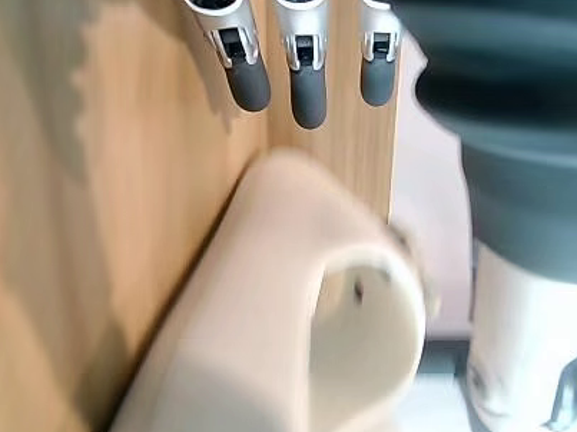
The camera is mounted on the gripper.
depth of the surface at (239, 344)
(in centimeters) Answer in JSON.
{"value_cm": 10.5}
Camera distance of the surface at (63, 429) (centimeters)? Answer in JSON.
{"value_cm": 9.2}
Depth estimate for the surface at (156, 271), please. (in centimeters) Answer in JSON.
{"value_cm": 11.0}
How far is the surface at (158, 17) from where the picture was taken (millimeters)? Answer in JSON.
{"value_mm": 97}
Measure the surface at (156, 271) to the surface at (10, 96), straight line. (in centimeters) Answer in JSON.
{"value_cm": 5.6}
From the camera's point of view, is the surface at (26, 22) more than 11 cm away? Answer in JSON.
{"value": false}
